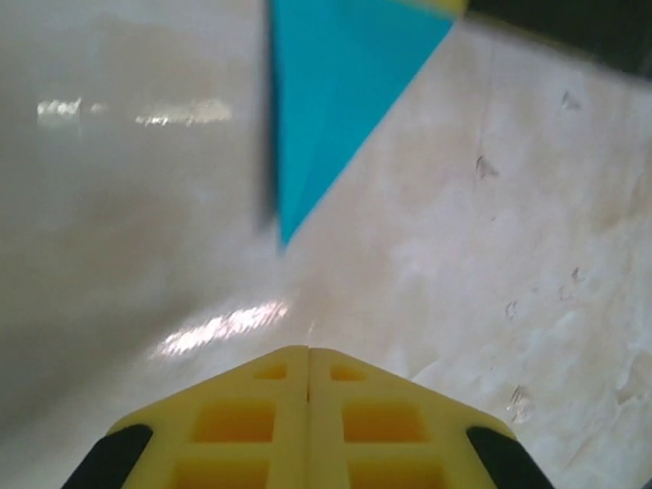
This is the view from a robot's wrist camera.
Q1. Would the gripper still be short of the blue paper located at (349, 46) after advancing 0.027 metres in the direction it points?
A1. yes

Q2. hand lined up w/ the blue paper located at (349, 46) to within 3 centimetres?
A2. no

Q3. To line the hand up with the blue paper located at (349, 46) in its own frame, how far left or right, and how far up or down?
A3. right 0.009 metres, up 0.049 metres

